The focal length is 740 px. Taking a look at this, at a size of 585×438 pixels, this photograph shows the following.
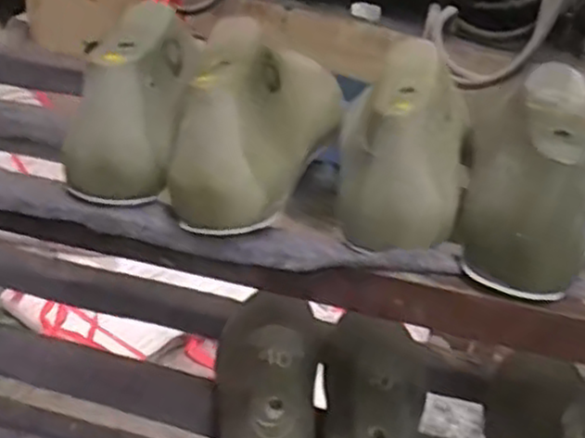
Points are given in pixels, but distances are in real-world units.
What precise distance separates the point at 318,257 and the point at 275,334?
19.8 centimetres

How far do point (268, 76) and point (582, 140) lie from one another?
16.8 centimetres

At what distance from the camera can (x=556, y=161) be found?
34.4 cm

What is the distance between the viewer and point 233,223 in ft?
1.256

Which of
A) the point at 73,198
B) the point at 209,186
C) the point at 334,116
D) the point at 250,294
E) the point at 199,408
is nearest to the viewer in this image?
the point at 209,186

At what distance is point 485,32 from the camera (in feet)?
4.974

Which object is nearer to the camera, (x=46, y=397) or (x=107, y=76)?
(x=107, y=76)

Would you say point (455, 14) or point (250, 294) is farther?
point (455, 14)

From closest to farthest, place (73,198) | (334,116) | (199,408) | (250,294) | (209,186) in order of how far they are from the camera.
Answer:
1. (209,186)
2. (73,198)
3. (334,116)
4. (199,408)
5. (250,294)

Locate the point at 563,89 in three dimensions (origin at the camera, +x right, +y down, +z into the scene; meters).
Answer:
(0.146, -0.070, 0.408)

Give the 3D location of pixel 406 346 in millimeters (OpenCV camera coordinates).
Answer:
(102, 115, 662)

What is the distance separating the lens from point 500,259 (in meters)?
0.360

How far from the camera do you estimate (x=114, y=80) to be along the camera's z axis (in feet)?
1.255

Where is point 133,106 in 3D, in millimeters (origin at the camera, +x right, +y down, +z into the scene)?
(-82, -58, 385)

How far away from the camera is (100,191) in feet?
1.306

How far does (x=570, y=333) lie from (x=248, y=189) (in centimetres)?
17.4

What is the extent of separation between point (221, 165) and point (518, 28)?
4.163 feet

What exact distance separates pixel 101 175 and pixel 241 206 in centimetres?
7.8

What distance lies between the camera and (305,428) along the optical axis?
511 mm

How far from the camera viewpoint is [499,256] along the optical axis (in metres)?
0.360

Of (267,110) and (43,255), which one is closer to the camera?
(267,110)

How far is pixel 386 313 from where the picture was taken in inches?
15.16

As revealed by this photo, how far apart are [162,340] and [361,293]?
1.302 metres
